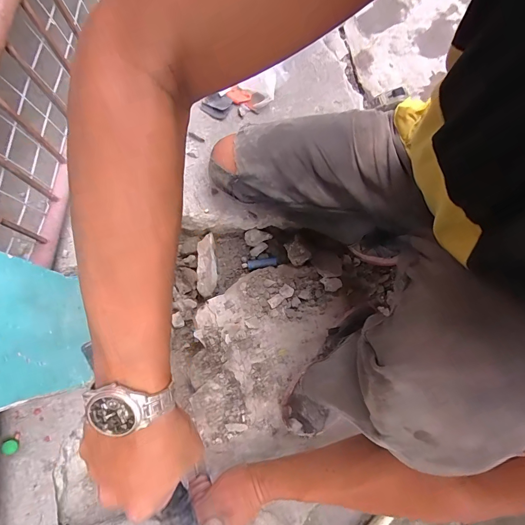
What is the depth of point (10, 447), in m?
0.455
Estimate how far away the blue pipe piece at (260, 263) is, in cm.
74.8
